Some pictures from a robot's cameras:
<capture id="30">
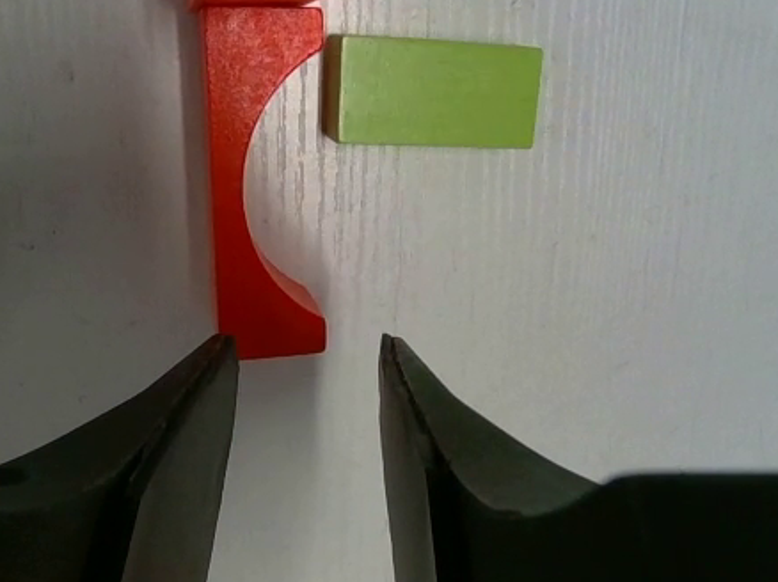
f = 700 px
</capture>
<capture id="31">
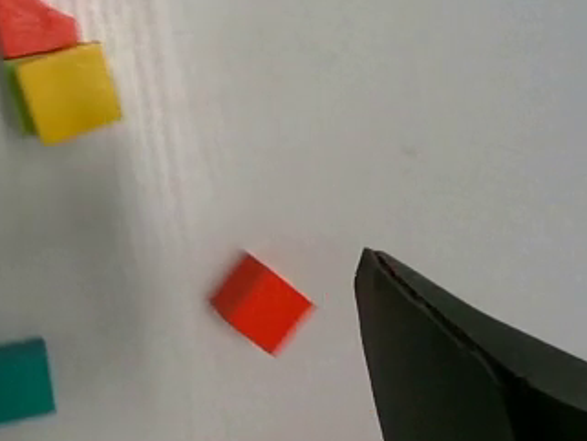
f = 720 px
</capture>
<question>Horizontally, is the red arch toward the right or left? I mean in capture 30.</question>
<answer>Left</answer>
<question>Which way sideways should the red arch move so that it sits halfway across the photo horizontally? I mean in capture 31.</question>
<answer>Right</answer>
